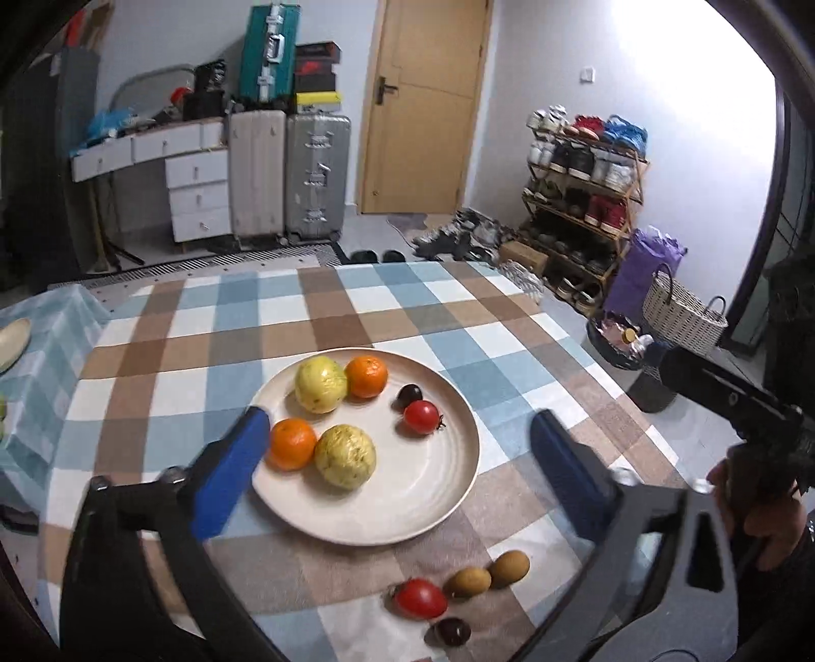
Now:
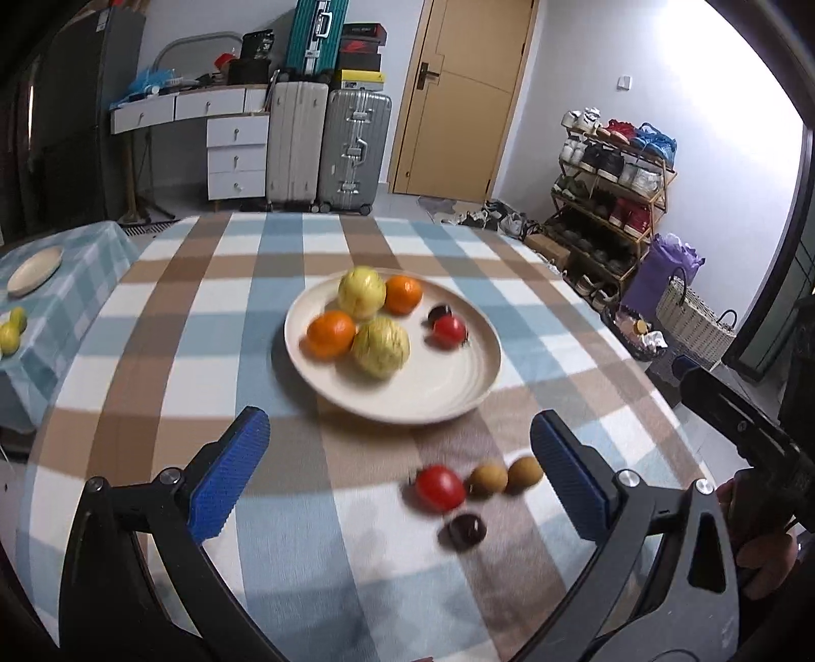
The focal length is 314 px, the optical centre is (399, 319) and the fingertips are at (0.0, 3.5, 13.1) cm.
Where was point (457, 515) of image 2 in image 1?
[441, 619]
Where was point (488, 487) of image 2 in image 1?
[471, 591]
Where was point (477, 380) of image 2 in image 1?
[455, 474]
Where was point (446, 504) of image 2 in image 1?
[428, 615]
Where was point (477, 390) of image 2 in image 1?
[455, 487]
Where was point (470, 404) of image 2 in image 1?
[449, 510]
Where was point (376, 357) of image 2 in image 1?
[339, 476]
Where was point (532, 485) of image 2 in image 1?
[518, 580]
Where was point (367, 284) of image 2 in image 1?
[324, 380]
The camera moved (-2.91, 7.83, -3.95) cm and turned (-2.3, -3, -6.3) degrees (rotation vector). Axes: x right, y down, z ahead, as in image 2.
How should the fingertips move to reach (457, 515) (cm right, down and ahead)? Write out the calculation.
In image 1: (441, 619)
Lens distortion: too large to triangulate
Depth by eye ≈ 19.4 cm
Right of the camera ≈ 4.3 cm
Down from the camera ≈ 14.4 cm
From the fingertips = (right, down, depth) - fingertips = (4.3, 14.4, 19.4) - (0.0, 3.5, 13.1) = (4.3, 10.9, 6.3) cm
Is that point where the fingertips would close? no
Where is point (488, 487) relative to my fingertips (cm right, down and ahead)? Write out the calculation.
In image 1: (471, 591)
Lens distortion: too large to triangulate
Depth by eye ≈ 21.6 cm
Right of the camera ≈ 7.1 cm
Down from the camera ≈ 13.4 cm
From the fingertips = (right, down, depth) - fingertips = (7.1, 13.4, 21.6) - (0.0, 3.5, 13.1) = (7.1, 9.9, 8.5) cm
Is that point where the fingertips would close? no
